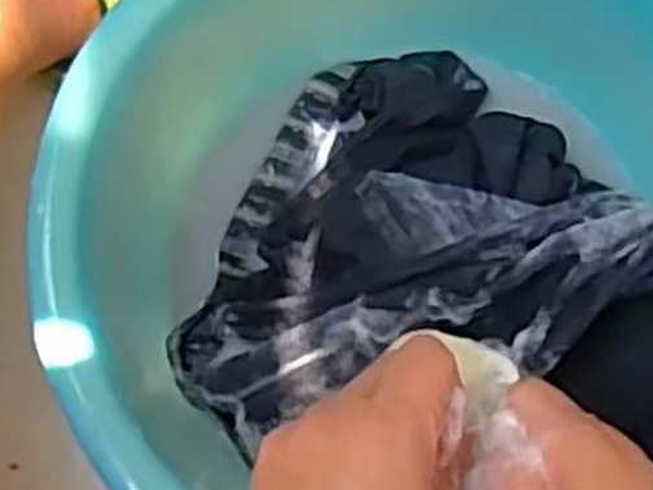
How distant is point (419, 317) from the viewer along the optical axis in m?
0.475

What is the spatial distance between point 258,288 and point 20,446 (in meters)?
0.166

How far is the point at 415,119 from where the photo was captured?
587 mm

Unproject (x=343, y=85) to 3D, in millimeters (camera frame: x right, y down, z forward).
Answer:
(10, -96, 624)

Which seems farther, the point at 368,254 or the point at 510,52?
the point at 510,52

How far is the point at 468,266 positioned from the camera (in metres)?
0.473

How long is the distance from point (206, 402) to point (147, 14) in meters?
0.200

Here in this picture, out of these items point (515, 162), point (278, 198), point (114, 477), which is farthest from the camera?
point (278, 198)

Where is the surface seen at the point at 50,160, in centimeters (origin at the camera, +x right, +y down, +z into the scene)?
(-13.4, -4.1, 50.2)

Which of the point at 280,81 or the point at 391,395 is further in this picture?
the point at 280,81

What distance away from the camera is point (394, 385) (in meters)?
0.358

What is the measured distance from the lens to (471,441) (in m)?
0.393

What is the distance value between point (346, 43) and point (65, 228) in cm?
22.6

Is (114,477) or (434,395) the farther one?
(114,477)

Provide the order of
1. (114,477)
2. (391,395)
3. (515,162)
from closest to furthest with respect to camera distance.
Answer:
(391,395) → (114,477) → (515,162)

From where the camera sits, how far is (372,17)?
629 millimetres

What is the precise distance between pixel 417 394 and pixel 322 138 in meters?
0.293

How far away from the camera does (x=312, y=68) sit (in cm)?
63.2

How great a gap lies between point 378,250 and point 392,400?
0.507 ft

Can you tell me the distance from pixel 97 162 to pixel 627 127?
298mm

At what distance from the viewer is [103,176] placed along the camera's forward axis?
51.8cm

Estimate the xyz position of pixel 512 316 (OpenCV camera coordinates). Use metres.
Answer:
(0.085, 0.032, 0.476)

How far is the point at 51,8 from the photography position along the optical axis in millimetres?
588
